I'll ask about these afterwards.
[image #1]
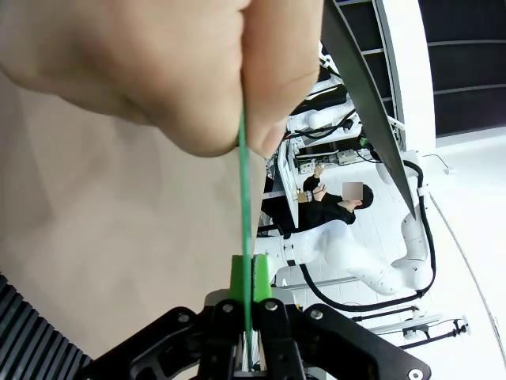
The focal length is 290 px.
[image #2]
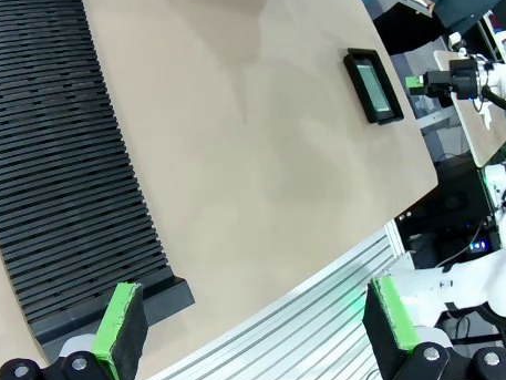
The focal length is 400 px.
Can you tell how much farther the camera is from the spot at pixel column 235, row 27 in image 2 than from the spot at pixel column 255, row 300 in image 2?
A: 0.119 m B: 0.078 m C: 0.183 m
A
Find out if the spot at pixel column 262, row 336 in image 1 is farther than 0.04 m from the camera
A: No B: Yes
B
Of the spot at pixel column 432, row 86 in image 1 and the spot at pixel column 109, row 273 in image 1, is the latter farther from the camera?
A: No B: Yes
A
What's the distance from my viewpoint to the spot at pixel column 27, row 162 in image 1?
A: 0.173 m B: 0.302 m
A
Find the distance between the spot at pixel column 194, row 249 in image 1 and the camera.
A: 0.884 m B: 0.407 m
B
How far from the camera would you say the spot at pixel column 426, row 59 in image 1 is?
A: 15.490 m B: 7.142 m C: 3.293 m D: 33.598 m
C
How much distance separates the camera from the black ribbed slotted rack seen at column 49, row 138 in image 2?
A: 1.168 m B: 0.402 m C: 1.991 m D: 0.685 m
B
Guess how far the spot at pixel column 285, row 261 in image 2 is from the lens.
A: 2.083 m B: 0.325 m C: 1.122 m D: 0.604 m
D
